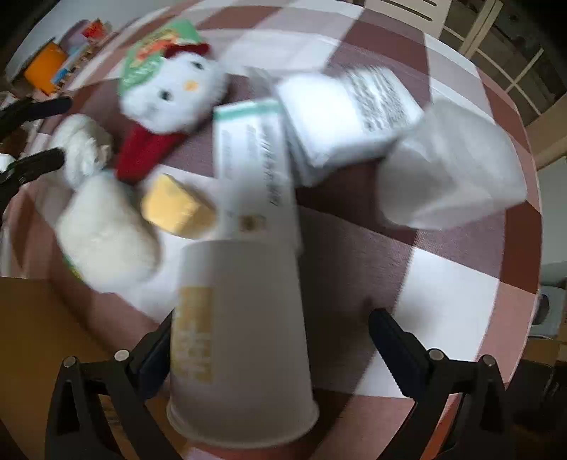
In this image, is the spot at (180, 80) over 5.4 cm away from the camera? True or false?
True
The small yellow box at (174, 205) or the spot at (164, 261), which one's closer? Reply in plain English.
The small yellow box at (174, 205) is nearer.
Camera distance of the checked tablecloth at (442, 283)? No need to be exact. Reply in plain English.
I'd say 11 cm.
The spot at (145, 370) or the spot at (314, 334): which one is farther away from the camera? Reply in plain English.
The spot at (314, 334) is further away.
